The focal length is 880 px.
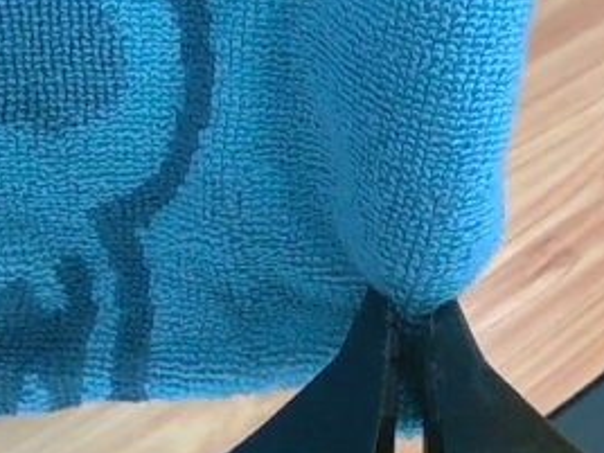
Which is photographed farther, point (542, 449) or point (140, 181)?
point (140, 181)

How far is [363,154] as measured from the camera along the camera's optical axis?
0.13m

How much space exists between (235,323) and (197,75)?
4.5 centimetres

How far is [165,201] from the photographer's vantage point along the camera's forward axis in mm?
152

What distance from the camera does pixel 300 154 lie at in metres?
0.15

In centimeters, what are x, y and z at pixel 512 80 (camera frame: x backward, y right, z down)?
(-12.1, 3.0, -2.1)

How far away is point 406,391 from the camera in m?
0.11

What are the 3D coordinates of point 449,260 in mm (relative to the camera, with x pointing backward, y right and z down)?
(-126, 21, 5)

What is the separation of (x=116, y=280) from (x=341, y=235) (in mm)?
41

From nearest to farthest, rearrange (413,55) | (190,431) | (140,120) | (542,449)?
(542,449) < (413,55) < (140,120) < (190,431)

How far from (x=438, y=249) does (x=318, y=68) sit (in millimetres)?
34

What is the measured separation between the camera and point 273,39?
0.14m

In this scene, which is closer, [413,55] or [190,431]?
[413,55]

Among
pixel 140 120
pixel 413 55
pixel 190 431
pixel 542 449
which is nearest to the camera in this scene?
pixel 542 449

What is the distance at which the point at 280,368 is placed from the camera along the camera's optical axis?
0.531 ft

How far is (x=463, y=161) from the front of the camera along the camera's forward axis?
0.12 meters

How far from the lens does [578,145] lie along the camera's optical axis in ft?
0.71

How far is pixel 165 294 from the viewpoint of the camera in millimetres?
158

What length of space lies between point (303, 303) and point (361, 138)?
40 millimetres

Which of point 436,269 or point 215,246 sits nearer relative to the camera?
point 436,269

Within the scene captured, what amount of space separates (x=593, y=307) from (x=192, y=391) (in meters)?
0.14

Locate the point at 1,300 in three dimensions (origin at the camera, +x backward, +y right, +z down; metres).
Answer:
(-0.153, -0.049, 0.012)
